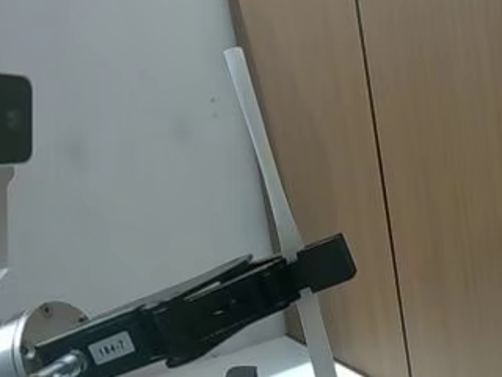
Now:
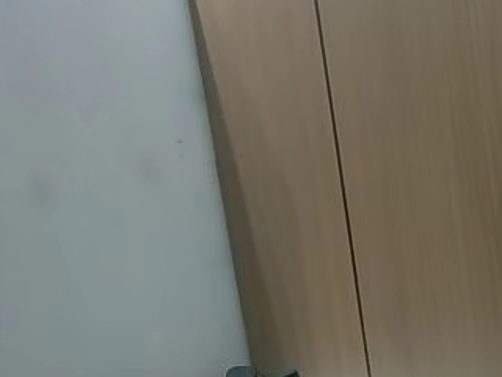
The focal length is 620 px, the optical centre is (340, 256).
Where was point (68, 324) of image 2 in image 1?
[102, 285]
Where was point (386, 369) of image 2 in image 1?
[421, 328]
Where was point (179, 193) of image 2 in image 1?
[212, 154]
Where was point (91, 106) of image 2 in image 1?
[123, 64]
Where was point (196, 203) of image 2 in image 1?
[230, 164]
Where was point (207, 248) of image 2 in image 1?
[241, 211]
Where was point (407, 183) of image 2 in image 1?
[442, 125]
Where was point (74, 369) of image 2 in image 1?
hidden
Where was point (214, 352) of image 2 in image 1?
hidden
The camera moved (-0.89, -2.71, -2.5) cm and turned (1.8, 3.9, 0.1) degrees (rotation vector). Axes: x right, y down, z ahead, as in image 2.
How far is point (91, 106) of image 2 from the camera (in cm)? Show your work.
In image 1: (123, 64)
Lens distortion: small
With the camera's turn undone = (123, 64) rotated by (-1.8, -3.9, -0.1) degrees = (76, 81)
Disparity in y = 81 − 106 = -25 px
Pixels from centre = 81 − 256 = -175 px
Depth = (focal length × move down − pixels from centre × move ahead) ÷ disparity = (620 × (-2.71) − (-175) × (-2.5)) ÷ (-25) = (-1680.2 − 437.5) ÷ (-25) = -2117.7 ÷ (-25) = 84.7 cm
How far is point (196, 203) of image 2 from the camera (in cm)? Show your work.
In image 1: (230, 164)
Lens distortion: small
With the camera's turn undone = (230, 164) rotated by (-1.8, -3.9, -0.1) degrees = (186, 183)
Disparity in y = 183 − 203 = -20 px
Pixels from centre = 183 − 256 = -73 px
Depth = (focal length × move down − pixels from centre × move ahead) ÷ disparity = (620 × (-2.71) − (-73) × (-2.5)) ÷ (-20) = (-1680.2 − 182.5) ÷ (-20) = -1862.7 ÷ (-20) = 93.1 cm
